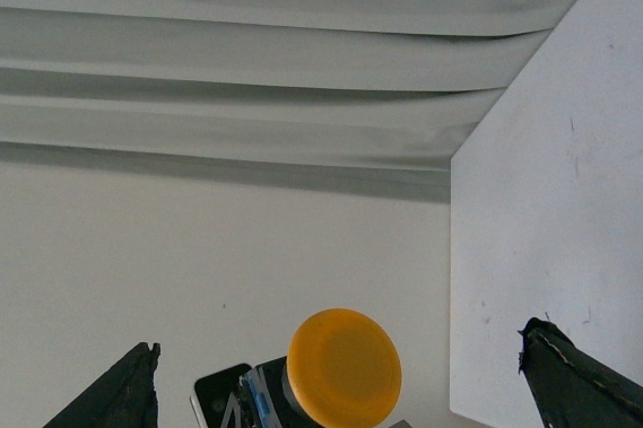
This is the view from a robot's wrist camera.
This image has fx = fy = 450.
Prompt: How far ahead, along the approach direction, is the yellow cap seen at (344, 363) from the gripper fingers? Round it. Spell it out.
Response: three centimetres

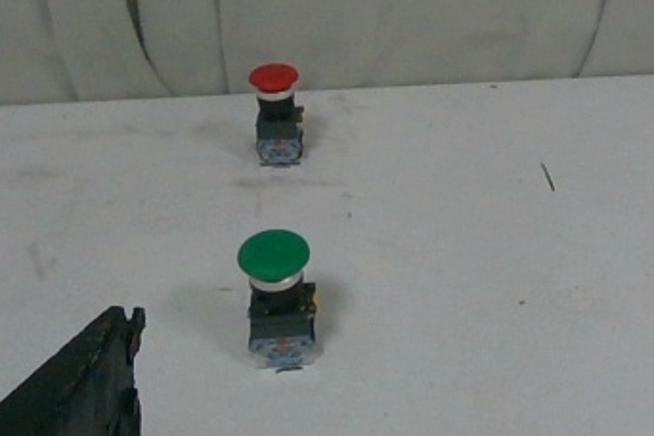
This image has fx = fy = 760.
Prompt: How far ahead, along the approach direction, is the green-capped button seen at (274, 255) from the gripper fingers? Round it. Spell it out.
Response: twenty-four centimetres

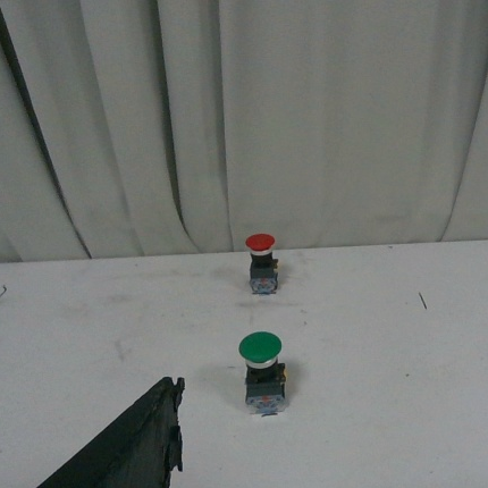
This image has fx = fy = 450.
Prompt: How far ahead, along the approach direction, is the green-capped button seen at (260, 346) from the gripper fingers? Round it. Spell it out.
Response: twenty-four centimetres

